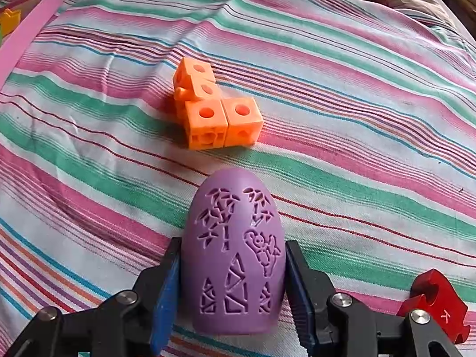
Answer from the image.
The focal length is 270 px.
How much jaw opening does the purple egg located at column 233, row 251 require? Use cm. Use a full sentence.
The width of the purple egg located at column 233, row 251 is 4.1 centimeters.
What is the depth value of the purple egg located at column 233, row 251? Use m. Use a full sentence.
The purple egg located at column 233, row 251 appears at a camera distance of 0.097 meters.
